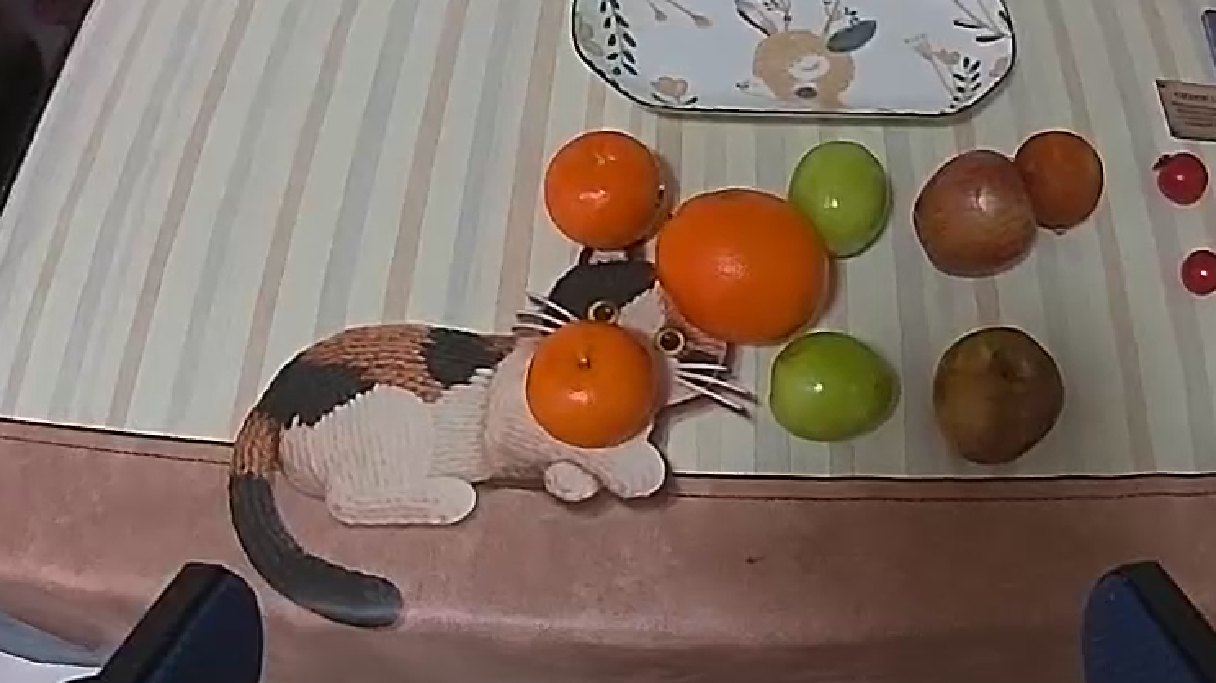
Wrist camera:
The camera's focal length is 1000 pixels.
Q: For the green apple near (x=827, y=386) to come early in a sideways sweep across the picture, which side should the sweep start on, right or left?
A. right
B. left
A: A
Q: Should someone behind the camera, looking the same way, grab the green apple with their left or right hand to avoid reaching across their body?
A. left
B. right
A: B
Q: If a list named the green apple as the bulky one and the patterned oval plate near (x=692, y=17) as the compact one, would the list contain an error?
A. yes
B. no
A: A
Q: Would you advise leaving a smaller empty area for the green apple than for the patterned oval plate near (x=692, y=17) on a desk?
A. no
B. yes
A: B
